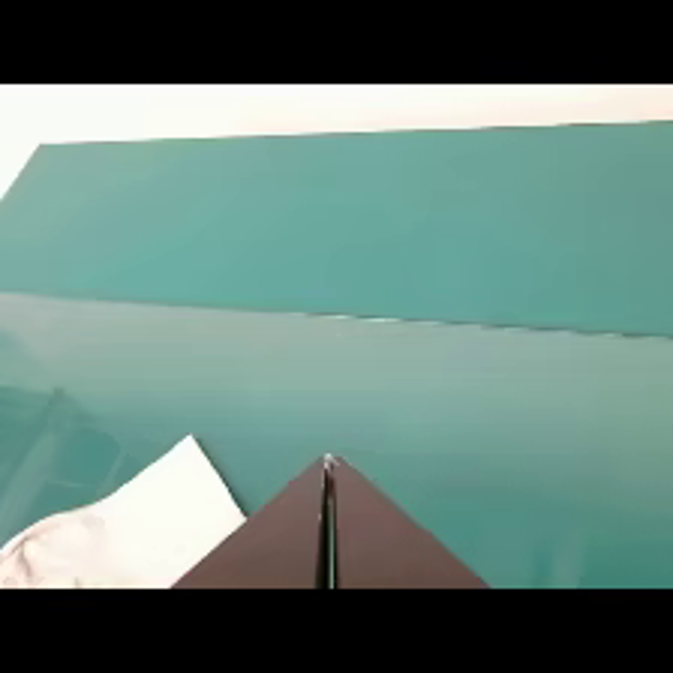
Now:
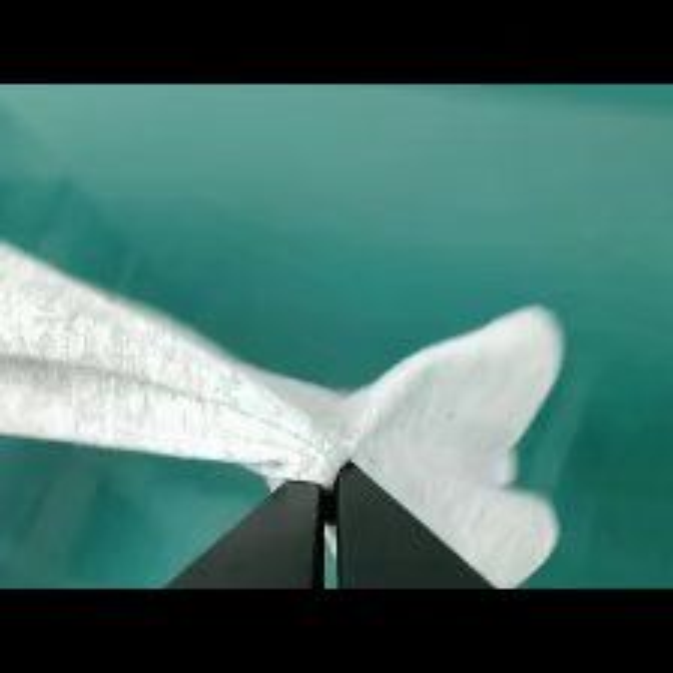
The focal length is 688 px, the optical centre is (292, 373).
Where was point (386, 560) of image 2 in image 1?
on the gripper
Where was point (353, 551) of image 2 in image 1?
on the gripper
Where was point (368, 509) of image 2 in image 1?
on the gripper
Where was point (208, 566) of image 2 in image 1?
on the gripper
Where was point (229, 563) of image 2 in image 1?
on the gripper
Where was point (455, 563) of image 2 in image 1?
on the gripper
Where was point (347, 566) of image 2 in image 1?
on the gripper
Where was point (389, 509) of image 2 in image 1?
on the gripper
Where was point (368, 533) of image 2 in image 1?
on the gripper
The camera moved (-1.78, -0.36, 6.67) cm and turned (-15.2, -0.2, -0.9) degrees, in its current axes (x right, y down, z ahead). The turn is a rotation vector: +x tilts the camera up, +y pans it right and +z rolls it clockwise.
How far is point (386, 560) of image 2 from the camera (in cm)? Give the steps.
In image 1: it moves with the camera, so can't triangulate
Estimated depth: about 11.2 cm
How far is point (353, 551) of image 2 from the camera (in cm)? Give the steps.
In image 1: it moves with the camera, so can't triangulate
Estimated depth: about 11.8 cm
